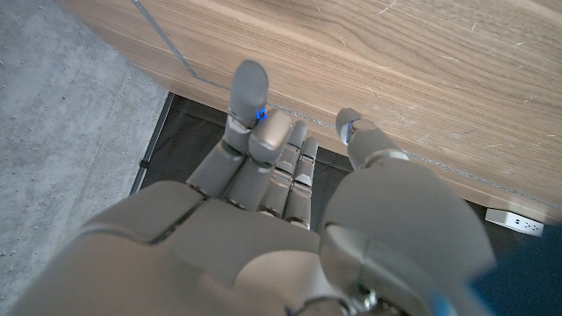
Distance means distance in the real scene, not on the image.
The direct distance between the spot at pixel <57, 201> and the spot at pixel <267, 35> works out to 634 mm.
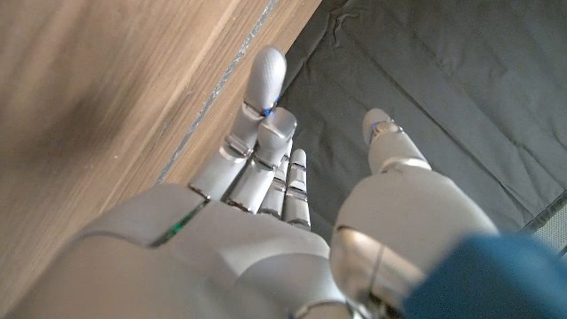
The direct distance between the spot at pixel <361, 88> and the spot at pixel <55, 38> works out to 522 mm.
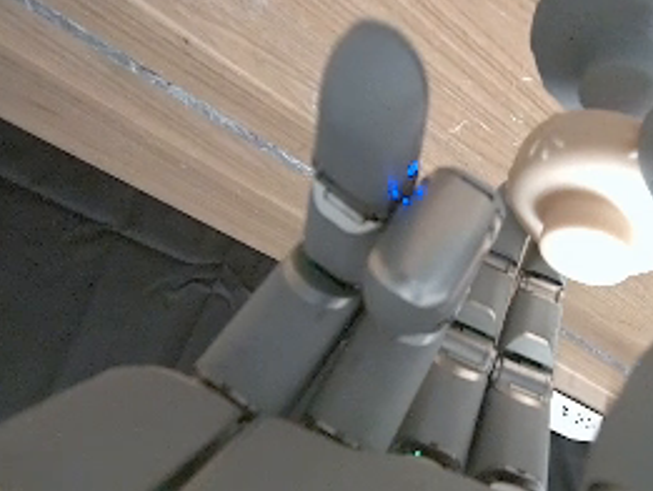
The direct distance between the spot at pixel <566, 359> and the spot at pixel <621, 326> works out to 163 mm.
